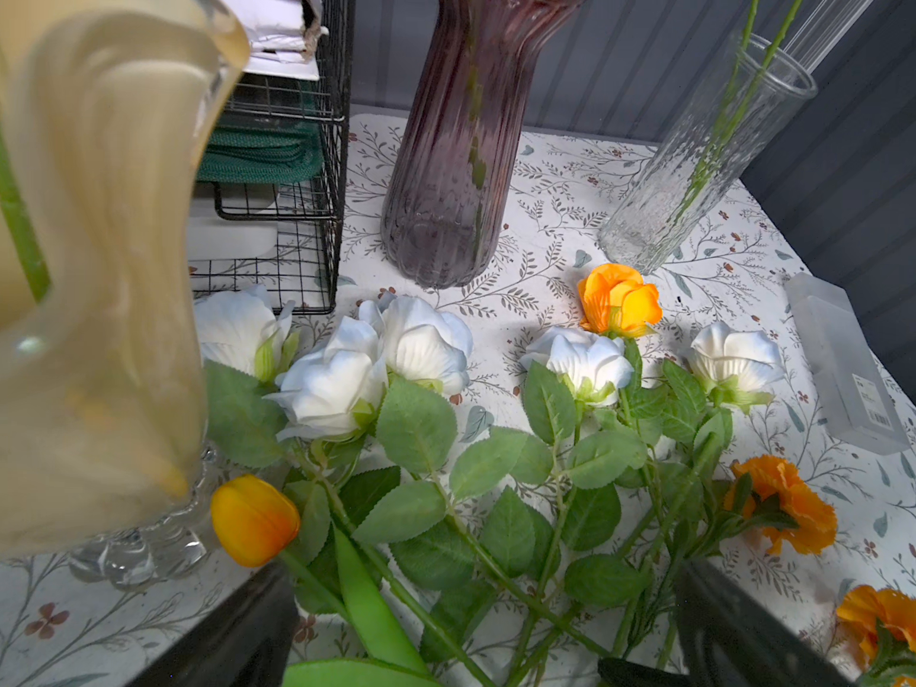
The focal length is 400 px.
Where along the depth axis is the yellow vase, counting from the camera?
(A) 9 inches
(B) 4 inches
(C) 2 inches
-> (C) 2 inches
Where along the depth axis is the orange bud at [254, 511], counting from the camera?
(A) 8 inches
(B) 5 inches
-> (A) 8 inches
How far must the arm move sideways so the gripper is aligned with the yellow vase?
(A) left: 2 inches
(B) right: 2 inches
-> (A) left: 2 inches
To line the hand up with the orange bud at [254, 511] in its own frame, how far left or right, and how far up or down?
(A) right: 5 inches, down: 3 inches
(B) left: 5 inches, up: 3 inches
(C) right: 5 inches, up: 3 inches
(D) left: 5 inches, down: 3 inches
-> (D) left: 5 inches, down: 3 inches
